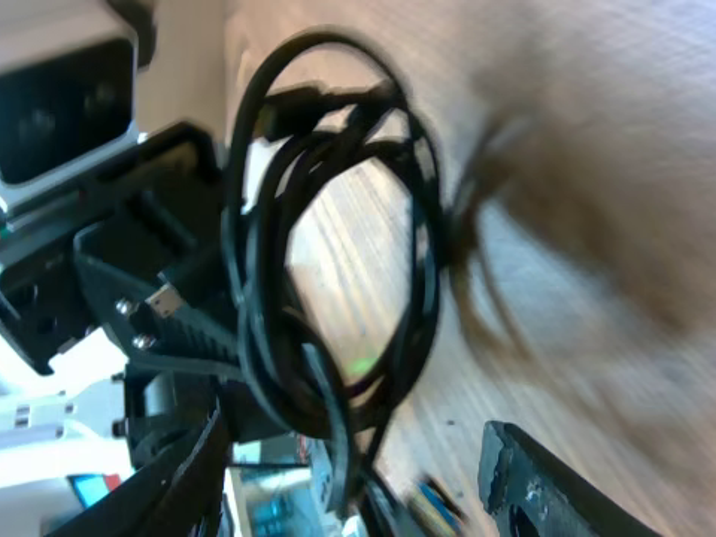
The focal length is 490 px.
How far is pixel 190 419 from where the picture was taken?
370mm

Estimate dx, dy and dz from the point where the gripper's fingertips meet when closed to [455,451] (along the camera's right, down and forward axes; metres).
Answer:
(0.049, 0.058, 0.150)

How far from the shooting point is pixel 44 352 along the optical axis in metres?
0.171

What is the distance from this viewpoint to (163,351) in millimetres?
175

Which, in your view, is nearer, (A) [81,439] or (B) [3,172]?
(B) [3,172]

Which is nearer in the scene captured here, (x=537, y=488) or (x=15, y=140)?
(x=537, y=488)

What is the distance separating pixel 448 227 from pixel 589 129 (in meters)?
0.088

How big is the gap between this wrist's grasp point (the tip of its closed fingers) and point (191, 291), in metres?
0.079

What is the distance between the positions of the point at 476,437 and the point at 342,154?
5.91 inches

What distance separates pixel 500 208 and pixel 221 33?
0.674 meters

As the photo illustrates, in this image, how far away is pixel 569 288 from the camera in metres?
0.161

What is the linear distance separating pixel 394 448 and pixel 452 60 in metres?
0.237

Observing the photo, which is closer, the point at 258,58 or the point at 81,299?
the point at 81,299

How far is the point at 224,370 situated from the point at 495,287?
11.0 cm

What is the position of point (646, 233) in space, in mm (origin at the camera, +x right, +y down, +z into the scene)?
(80, -10, 132)

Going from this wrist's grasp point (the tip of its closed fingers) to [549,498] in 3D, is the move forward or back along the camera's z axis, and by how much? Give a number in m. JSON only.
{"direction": "back", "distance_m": 0.028}

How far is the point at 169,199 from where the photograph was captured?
164 millimetres

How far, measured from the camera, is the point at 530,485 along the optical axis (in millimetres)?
74

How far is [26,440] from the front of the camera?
0.332m

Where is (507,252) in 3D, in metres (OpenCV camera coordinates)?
(0.058, -0.006, 0.187)

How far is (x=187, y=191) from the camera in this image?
0.549ft

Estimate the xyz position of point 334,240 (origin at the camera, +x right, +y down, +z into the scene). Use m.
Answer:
(-0.018, -0.021, 0.373)

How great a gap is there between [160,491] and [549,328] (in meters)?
0.143

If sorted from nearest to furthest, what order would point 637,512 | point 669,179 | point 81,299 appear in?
point 669,179 → point 637,512 → point 81,299

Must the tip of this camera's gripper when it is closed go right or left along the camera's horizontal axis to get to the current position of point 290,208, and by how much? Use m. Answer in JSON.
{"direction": "left", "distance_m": 0.019}

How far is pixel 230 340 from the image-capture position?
0.150 metres

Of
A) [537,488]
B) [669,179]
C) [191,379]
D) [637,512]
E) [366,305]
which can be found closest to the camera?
[537,488]
